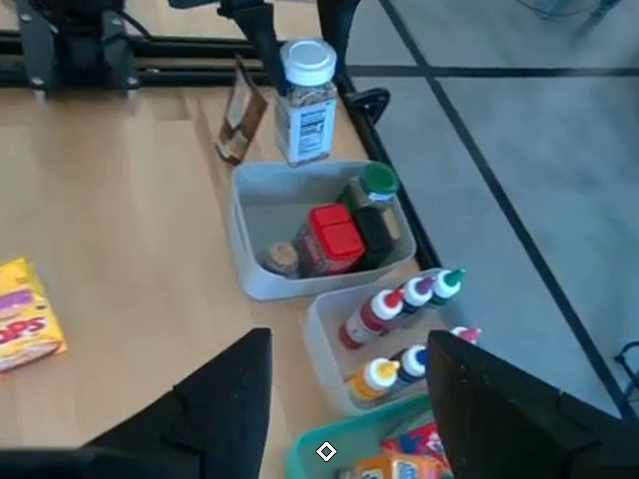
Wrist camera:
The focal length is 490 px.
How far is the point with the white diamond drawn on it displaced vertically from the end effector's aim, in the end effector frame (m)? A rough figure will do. down 0.29
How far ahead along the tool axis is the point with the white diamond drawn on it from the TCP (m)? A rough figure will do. 0.30
